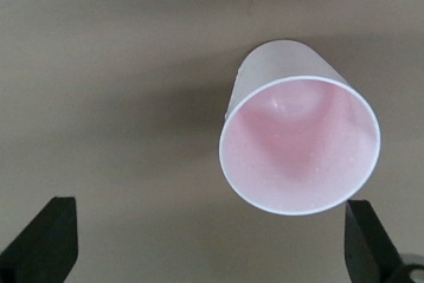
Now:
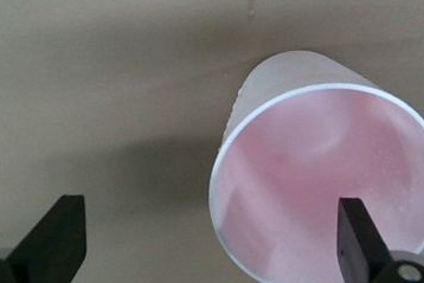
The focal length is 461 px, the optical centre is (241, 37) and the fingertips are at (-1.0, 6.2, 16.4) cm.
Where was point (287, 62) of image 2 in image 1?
[280, 51]
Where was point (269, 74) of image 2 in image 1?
[265, 60]
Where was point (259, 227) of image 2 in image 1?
[251, 169]
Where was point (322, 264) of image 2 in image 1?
[294, 194]
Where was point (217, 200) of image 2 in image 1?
[224, 151]
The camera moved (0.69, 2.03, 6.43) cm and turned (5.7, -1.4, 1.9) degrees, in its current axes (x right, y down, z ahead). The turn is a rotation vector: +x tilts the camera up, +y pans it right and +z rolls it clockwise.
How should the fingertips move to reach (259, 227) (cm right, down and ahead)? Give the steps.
Match in image 1: (251, 169)
Lens distortion: small
Without the rotation = (251, 169) rotated by (-5.7, 1.4, -1.9) degrees = (268, 220)
Disparity in x = 268 − 259 = 9 px, too small to triangulate
Depth by eye ≈ 16.7 cm
Right of the camera = (x − centre x) × depth / focal length = (259 − 241) × 16.7 / 461 = 0.7 cm
Down from the camera = (y − centre y) × depth / focal length = (227 − 37) × 16.7 / 461 = 6.9 cm
Offset = (right, down, depth) − fingertips = (0.7, 6.9, 16.7) − (-1.0, 6.2, 16.4) = (1.7, 0.7, 0.3) cm
Between the fingers? yes
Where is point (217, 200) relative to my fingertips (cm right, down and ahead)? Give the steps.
Match in image 1: (224, 151)
Lens distortion: small
Without the rotation = (224, 151) rotated by (-5.7, 1.4, -1.9) degrees = (240, 201)
Disparity in x = 240 − 217 = 23 px
Pixels from centre = 240 − 241 = -1 px
Depth = (focal length × move right − pixels from centre × move ahead) / disparity = (461 × 0.69 − (-1) × 6.43) / 23 = (318.09 − (-6.43)) / 23 = 324.52 / 23 = 14.1 cm
Right of the camera = (x − centre x) × depth / focal length = (217 − 241) × 14.1 / 461 = -0.7 cm
Down from the camera = (y − centre y) × depth / focal length = (200 − 37) × 14.1 / 461 = 5.0 cm
Offset = (right, down, depth) − fingertips = (-0.7, 5.0, 14.1) − (-1.0, 6.2, 16.4) = (0.3, -1.2, -2.3) cm
Between the fingers? maybe
